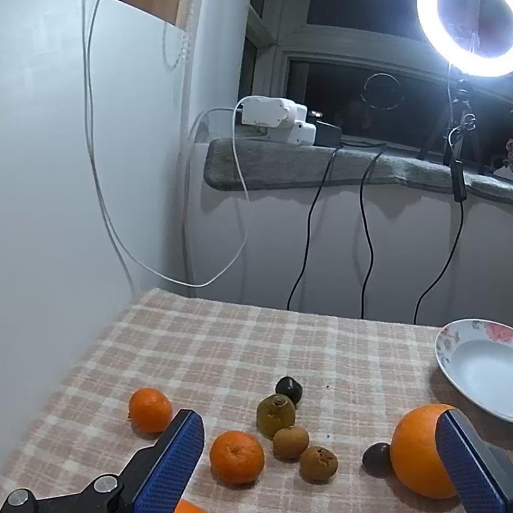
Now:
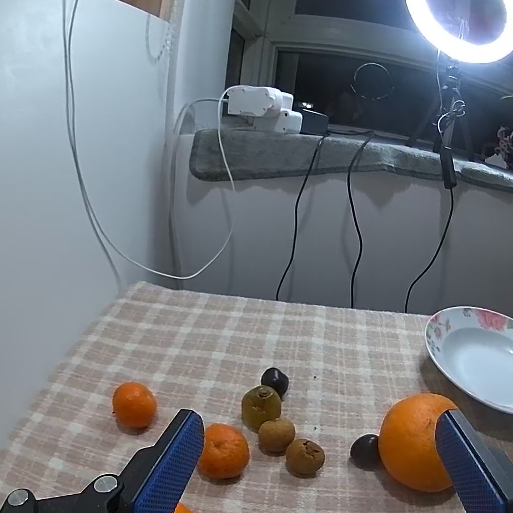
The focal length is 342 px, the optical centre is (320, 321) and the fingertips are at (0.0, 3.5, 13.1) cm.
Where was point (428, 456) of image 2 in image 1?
[436, 462]
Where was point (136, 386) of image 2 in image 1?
[153, 391]
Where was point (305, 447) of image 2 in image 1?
[319, 454]
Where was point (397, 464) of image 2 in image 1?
[407, 471]
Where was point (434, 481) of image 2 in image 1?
[443, 487]
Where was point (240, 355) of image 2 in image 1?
[254, 363]
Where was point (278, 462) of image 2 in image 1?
[292, 468]
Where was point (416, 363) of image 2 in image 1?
[426, 374]
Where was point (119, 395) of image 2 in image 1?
[135, 400]
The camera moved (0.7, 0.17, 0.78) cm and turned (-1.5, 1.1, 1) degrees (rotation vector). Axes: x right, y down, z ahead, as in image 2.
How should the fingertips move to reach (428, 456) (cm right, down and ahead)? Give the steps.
Match in image 1: (436, 462)
Lens distortion: too large to triangulate
Estimated depth ~ 19.5 cm
Right of the camera ~ 6.8 cm
Down from the camera ~ 8.4 cm
Offset = (right, down, depth) - fingertips = (6.8, 8.4, 19.5) - (0.0, 3.5, 13.1) = (6.8, 4.9, 6.4) cm
Between the fingers? no
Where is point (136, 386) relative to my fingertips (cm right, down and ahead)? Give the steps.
Match in image 1: (153, 391)
Lens distortion: too large to triangulate
Estimated depth ~ 23.9 cm
Right of the camera ~ -14.5 cm
Down from the camera ~ 5.1 cm
Offset = (right, down, depth) - fingertips = (-14.5, 5.1, 23.9) - (0.0, 3.5, 13.1) = (-14.5, 1.6, 10.8) cm
Between the fingers? no
